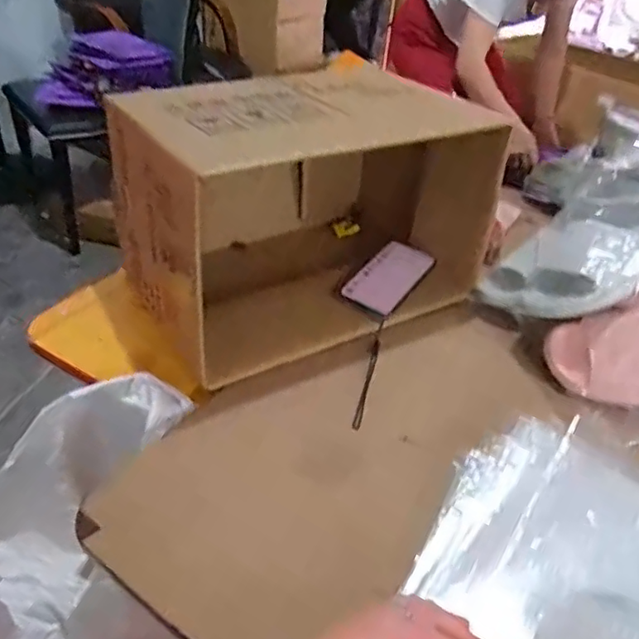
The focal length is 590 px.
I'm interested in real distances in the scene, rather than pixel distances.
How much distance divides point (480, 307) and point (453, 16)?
5.120ft

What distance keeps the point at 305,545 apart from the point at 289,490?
55 mm

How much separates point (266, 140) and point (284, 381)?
318mm

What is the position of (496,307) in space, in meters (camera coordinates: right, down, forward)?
(0.238, -0.016, 0.798)

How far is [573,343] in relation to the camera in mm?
721

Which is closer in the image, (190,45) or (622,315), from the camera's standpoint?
(622,315)

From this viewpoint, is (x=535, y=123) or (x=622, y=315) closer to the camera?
(x=622, y=315)

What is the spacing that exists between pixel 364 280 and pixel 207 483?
0.35 metres

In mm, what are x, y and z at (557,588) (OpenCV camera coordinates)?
(204, 231, 509)

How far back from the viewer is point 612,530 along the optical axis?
0.55 meters

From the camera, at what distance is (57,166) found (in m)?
2.02

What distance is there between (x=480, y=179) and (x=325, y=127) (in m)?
0.21

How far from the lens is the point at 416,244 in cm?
88.3

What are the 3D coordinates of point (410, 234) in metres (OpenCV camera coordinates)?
(0.137, -0.127, 0.886)

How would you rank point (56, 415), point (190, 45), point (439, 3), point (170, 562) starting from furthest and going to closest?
point (190, 45) > point (439, 3) > point (56, 415) > point (170, 562)

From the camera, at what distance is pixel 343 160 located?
935 mm

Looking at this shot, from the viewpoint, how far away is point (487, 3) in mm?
1807

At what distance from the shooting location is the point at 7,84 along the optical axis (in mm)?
2212

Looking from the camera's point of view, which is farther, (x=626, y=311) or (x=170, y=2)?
(x=170, y=2)

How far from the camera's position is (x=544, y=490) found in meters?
0.56

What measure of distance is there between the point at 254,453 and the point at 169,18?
6.346ft

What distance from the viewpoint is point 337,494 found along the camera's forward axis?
1.967ft

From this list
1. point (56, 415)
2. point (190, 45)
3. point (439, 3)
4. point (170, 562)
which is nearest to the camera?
point (170, 562)
